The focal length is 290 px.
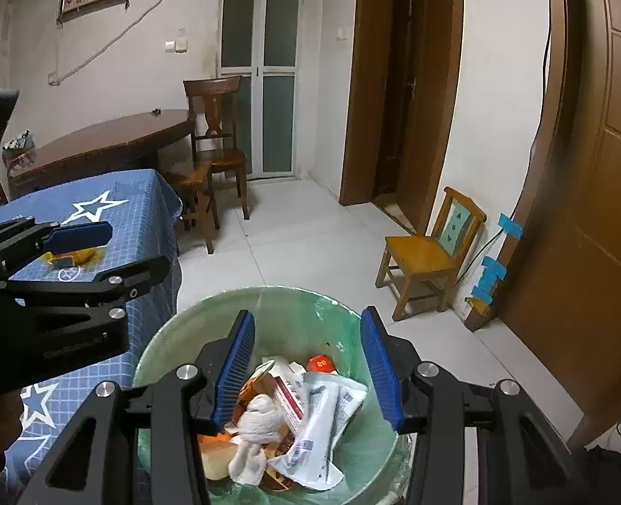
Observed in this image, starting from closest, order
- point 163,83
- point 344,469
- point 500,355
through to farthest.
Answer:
point 344,469, point 500,355, point 163,83

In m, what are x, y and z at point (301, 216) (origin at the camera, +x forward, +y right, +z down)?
(1.905, -0.060, -0.241)

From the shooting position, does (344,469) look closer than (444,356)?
Yes

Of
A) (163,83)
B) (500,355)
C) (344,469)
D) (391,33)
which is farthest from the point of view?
(163,83)

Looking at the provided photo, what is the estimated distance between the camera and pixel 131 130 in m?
1.050

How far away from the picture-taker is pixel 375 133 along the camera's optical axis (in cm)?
182.8

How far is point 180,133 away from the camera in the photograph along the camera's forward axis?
111.3 cm

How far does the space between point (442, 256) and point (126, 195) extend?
1119 millimetres

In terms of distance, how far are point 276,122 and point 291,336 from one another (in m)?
2.209

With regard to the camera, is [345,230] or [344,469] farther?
[345,230]

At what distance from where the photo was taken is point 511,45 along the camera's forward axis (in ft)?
2.003

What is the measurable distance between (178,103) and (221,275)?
1.373 m

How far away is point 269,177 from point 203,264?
125.8cm

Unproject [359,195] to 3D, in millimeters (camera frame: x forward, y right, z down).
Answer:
(2072, 360, -421)

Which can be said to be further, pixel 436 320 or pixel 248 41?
pixel 248 41

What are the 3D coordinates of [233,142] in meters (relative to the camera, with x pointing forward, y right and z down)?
(1.858, -0.540, -0.768)

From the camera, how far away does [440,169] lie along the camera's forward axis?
113.5cm

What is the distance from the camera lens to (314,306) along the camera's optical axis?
0.979ft

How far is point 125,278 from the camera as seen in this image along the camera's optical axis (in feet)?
0.391

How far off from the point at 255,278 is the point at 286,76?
1.643 metres

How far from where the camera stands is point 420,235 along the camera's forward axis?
4.444ft

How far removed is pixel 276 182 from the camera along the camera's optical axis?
2.369 m

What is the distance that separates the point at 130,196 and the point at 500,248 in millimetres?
1163
